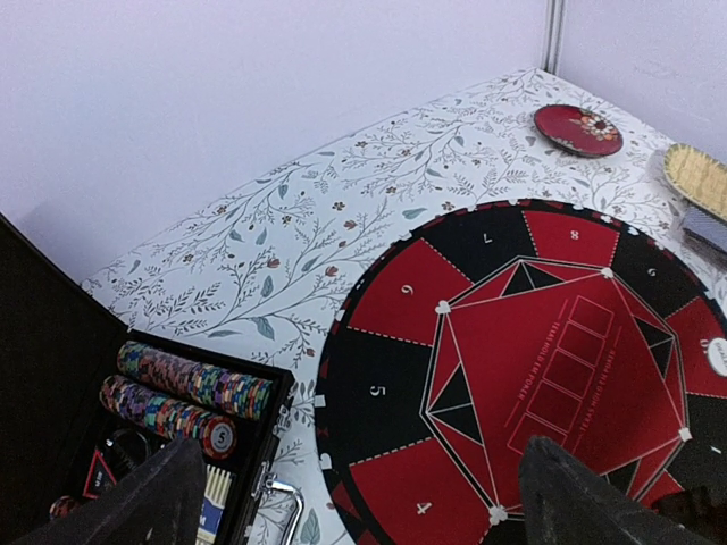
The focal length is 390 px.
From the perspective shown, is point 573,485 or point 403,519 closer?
point 573,485

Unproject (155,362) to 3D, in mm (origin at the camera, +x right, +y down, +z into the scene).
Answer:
(-201, 93, 335)

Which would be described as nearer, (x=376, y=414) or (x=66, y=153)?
(x=376, y=414)

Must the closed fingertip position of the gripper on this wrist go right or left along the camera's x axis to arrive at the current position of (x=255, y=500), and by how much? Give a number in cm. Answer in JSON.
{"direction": "left", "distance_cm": 8.8}

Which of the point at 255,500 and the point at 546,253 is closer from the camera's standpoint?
the point at 255,500

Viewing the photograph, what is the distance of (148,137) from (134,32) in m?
0.140

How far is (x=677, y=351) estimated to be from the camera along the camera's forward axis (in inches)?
12.24

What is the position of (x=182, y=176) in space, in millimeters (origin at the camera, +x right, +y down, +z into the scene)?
(-250, -128, 494)

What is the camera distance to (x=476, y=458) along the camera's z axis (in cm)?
29.0

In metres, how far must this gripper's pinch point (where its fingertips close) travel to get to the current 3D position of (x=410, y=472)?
0.235

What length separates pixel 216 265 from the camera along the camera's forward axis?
46.6 centimetres

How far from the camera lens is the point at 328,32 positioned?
1.563ft

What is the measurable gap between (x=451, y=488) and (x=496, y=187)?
0.379 meters

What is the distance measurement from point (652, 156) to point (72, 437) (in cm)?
90.0

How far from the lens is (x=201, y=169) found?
50.5 centimetres

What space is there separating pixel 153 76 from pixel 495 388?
1.677 ft

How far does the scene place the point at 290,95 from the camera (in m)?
0.513

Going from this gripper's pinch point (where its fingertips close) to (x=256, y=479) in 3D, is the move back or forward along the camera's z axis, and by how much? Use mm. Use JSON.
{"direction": "forward", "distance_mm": 181}

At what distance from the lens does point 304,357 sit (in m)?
0.375

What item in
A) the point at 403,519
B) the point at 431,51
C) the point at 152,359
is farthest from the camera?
the point at 431,51

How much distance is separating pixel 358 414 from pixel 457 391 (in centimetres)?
9.2

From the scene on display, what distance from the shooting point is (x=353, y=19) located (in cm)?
48.3

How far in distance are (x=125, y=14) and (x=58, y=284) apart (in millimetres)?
307

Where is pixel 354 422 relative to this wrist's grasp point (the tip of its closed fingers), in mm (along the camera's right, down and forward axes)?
(-5, 86, 232)

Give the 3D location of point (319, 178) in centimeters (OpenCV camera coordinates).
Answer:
(-5.9, -12.8, 54.6)

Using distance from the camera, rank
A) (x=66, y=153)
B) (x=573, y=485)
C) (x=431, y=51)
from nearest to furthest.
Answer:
(x=573, y=485), (x=66, y=153), (x=431, y=51)

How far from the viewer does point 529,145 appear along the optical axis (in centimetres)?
54.8
